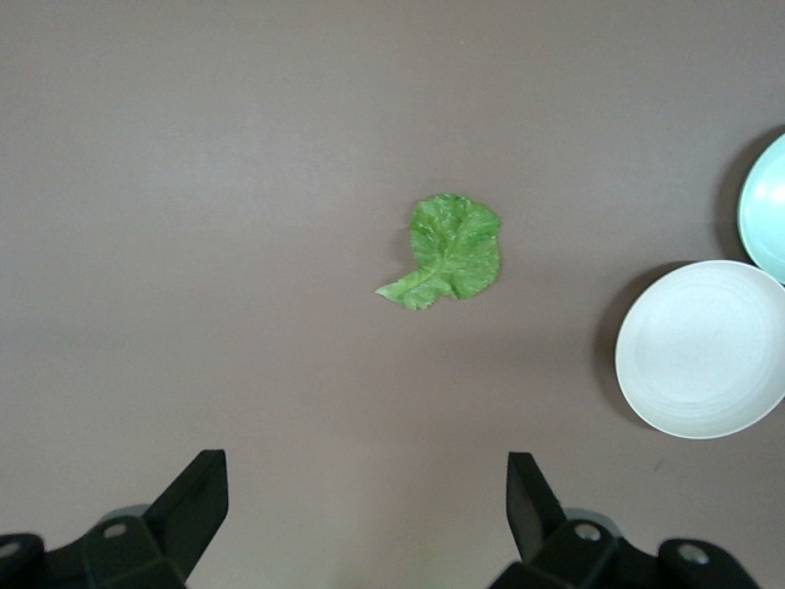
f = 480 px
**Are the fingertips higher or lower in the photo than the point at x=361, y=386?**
lower

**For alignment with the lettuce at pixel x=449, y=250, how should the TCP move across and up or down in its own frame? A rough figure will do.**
0.07 meters to the right, then 0.08 meters up

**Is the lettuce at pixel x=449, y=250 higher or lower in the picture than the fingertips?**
higher

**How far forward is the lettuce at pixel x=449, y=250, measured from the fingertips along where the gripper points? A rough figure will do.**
0.42 meters

